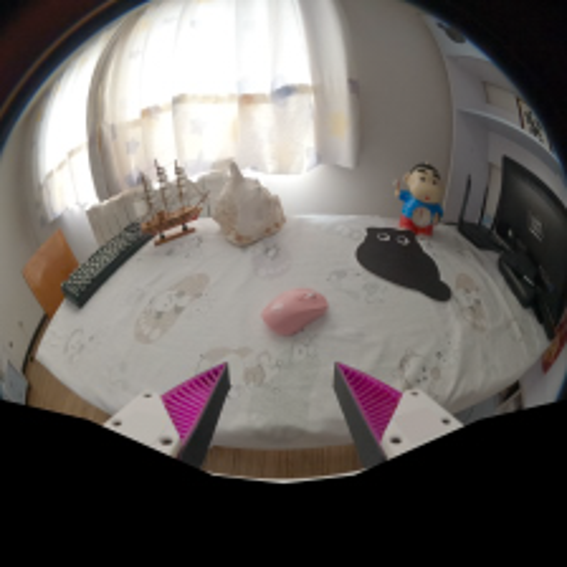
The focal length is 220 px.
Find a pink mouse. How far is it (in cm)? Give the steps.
Pixel: (289, 312)
Endpoints: (271, 325), (317, 293)
Size in the image = sqrt((317 - 271)^2 + (325 - 293)^2) = 56 px
Actual size: about 9.2 cm
Depth = focal length * actual size / size in the image = 220 * 9.2 / 56 = 36.1 cm
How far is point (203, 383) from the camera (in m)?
0.119
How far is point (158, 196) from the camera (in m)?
0.493
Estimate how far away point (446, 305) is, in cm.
36.4
